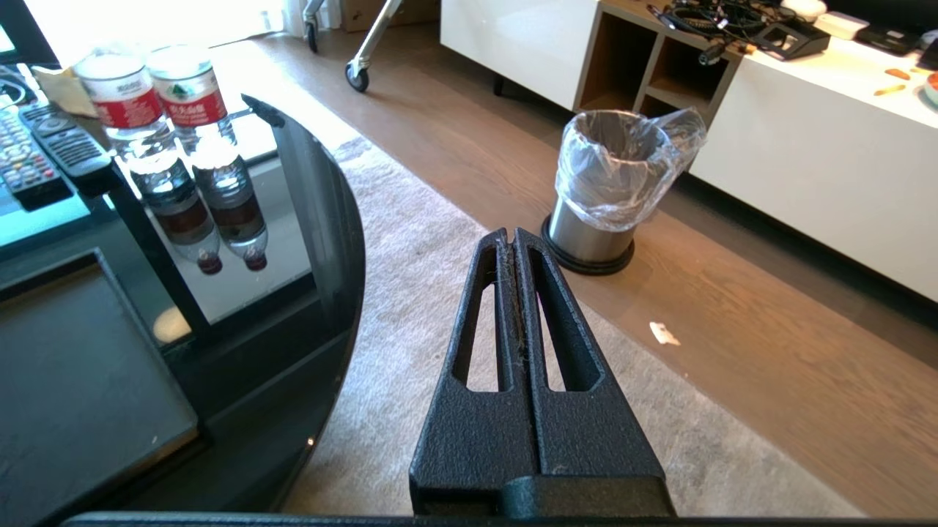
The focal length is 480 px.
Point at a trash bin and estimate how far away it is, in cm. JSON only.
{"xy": [610, 189], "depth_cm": 91.3}
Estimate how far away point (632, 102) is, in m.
1.379
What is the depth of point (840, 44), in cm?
104.0
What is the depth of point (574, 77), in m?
1.337
